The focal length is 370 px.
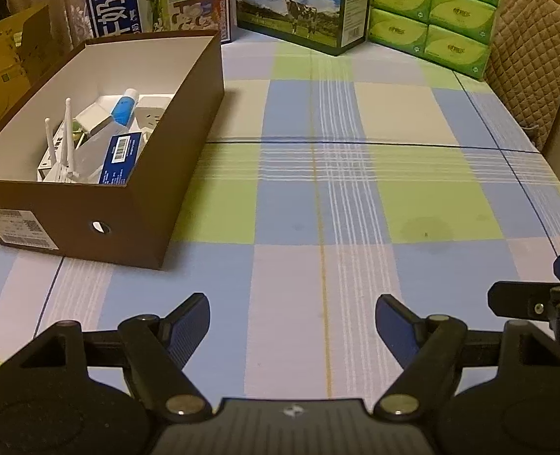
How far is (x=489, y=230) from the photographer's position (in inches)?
15.22

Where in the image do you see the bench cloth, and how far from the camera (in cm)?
[352, 174], 45.0 cm

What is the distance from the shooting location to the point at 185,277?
1.161 feet

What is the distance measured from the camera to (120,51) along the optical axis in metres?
0.51

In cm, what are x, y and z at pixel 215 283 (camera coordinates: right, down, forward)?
(-6.2, 5.5, 34.9)

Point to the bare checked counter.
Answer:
[401, 213]

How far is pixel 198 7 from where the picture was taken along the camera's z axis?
60.7 centimetres

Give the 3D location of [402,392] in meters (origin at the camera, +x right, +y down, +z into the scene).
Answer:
(0.024, 0.033, 0.064)

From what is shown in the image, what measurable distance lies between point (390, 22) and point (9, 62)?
114.9cm

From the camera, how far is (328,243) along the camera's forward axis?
0.38 metres

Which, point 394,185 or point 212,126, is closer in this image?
point 394,185

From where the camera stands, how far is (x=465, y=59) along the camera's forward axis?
60.6 cm

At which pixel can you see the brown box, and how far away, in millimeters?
[185, 174], 418 millimeters

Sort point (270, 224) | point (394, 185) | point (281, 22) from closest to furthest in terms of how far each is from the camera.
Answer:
1. point (270, 224)
2. point (394, 185)
3. point (281, 22)

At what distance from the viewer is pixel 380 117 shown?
531mm

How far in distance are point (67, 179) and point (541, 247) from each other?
57.8 cm

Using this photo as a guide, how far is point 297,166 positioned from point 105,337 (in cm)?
39.3

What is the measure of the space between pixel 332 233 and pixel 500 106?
46.2cm

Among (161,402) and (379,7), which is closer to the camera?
(161,402)

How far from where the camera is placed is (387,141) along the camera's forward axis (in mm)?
494
